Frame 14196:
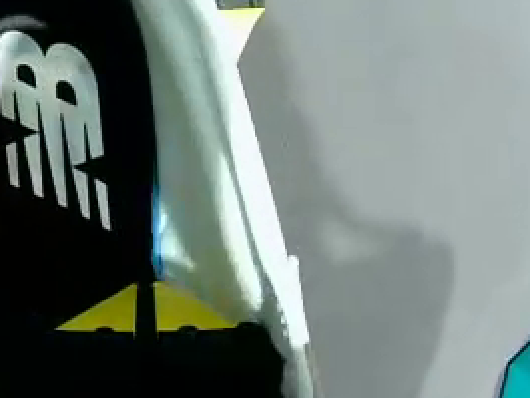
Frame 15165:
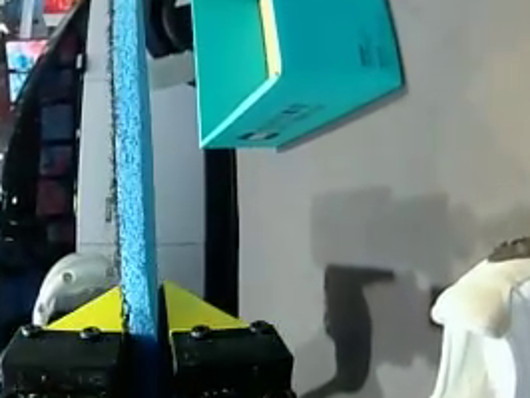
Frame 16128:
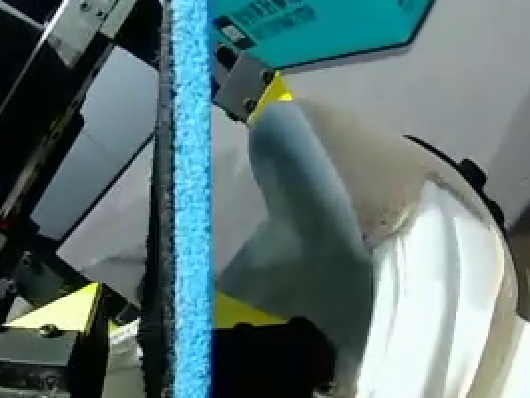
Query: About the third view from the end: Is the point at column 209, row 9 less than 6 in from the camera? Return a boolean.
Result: True
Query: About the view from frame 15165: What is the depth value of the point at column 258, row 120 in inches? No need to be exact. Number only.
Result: 20
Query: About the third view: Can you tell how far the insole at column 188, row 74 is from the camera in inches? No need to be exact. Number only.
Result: 2
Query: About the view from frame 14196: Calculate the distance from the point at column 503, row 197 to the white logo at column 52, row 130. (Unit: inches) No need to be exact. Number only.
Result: 10
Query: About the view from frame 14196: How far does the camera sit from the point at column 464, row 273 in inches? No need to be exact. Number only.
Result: 9
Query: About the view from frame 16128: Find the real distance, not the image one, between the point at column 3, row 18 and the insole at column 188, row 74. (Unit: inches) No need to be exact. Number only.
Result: 4
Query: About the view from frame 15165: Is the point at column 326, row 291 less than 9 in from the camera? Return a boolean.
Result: False
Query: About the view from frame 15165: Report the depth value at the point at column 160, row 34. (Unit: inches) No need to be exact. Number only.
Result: 101
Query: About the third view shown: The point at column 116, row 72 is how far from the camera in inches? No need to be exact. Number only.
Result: 90
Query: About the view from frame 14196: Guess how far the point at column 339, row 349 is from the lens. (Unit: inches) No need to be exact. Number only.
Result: 8
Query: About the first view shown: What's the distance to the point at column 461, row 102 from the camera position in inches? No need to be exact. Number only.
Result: 8
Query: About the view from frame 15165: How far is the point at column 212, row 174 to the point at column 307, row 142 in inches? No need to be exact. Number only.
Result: 83
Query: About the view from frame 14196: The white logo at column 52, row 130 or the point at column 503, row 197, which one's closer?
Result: white logo at column 52, row 130
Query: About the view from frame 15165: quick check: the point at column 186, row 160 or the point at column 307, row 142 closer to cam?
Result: point at column 307, row 142
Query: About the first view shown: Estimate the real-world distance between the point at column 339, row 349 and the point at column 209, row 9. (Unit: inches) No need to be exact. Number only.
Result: 7
